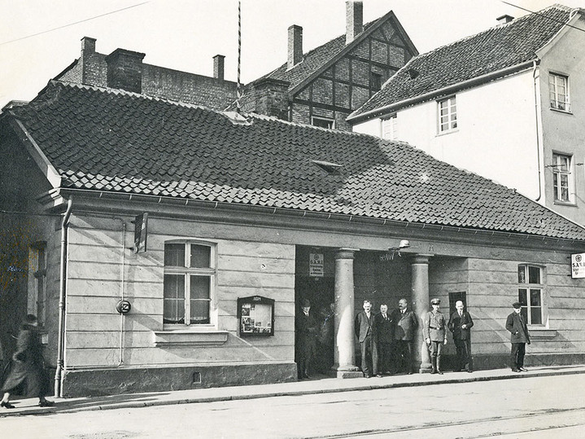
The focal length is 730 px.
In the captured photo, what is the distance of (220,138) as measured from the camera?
61.1 ft

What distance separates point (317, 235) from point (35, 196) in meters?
6.42

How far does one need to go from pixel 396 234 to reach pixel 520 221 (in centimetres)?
484

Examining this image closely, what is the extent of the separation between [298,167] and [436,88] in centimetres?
1107

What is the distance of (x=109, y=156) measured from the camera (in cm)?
1548

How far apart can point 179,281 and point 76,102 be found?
5123 millimetres

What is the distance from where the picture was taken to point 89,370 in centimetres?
1391

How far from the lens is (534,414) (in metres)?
11.1

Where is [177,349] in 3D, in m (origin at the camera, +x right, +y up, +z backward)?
(-2.38, -2.70, -15.11)

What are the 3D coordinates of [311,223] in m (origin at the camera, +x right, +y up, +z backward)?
(0.44, -0.10, -17.16)

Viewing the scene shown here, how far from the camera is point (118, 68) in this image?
20.3 m

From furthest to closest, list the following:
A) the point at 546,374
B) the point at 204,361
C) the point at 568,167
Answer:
1. the point at 568,167
2. the point at 546,374
3. the point at 204,361

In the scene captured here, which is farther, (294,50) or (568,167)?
(294,50)

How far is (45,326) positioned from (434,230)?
32.8 ft

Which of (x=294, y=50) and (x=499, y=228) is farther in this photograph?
(x=294, y=50)

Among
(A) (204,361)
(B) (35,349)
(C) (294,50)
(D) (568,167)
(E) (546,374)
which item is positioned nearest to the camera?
(B) (35,349)

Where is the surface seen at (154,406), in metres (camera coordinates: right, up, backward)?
(-2.40, -3.26, -12.68)

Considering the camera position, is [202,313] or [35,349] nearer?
[35,349]

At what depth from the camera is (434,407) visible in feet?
39.4

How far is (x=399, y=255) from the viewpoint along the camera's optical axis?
61.5ft

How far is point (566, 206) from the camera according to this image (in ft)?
81.3

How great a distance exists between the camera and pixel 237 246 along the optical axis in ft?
53.0

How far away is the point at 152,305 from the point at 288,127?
27.0 ft
